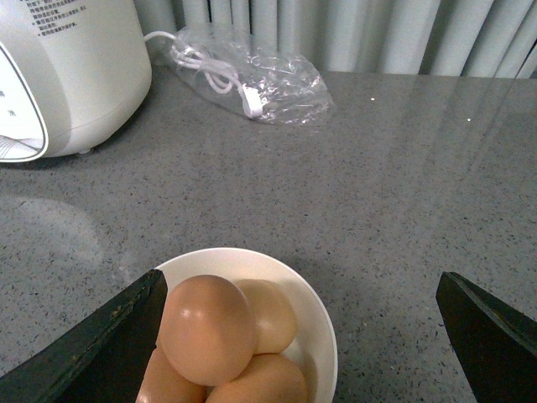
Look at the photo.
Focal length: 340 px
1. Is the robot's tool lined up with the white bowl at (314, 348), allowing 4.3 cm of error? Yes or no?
No
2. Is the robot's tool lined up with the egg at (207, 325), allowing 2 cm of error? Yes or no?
No
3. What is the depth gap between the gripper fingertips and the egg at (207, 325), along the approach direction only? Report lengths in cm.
1.5 cm
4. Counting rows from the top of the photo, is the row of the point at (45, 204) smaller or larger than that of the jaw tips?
Smaller
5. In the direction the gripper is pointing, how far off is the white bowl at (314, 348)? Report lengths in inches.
1.5 in
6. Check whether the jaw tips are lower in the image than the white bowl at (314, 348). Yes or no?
No
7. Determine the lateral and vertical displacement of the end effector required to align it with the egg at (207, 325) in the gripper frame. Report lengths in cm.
Left by 3.2 cm / down by 3.7 cm
